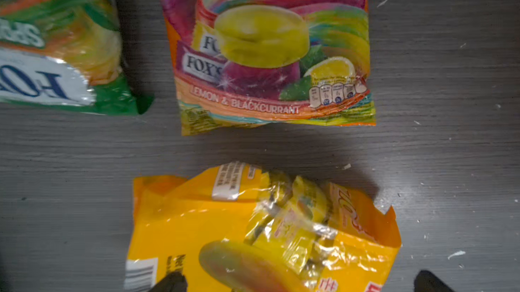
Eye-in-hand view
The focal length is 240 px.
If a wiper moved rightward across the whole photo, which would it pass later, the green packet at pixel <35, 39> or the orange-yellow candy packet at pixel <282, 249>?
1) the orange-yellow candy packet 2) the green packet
1
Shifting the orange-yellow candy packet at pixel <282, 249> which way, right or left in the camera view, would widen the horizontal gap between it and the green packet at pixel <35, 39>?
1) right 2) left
1
